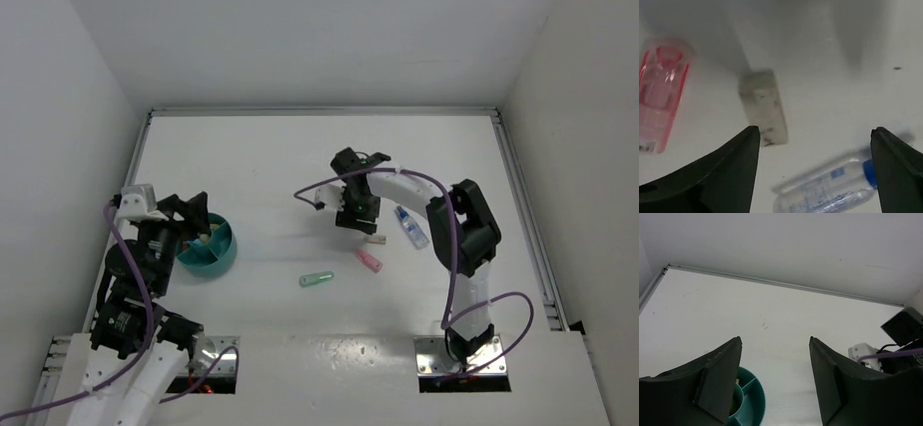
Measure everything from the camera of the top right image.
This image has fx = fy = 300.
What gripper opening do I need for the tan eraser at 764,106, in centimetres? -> Around 2.1 centimetres, I'd say.
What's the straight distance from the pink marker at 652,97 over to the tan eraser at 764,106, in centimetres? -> Around 5.8 centimetres, point to point.
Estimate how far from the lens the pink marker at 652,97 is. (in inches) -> Approximately 6.0 inches.
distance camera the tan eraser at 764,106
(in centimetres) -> 16.7 centimetres from the camera.
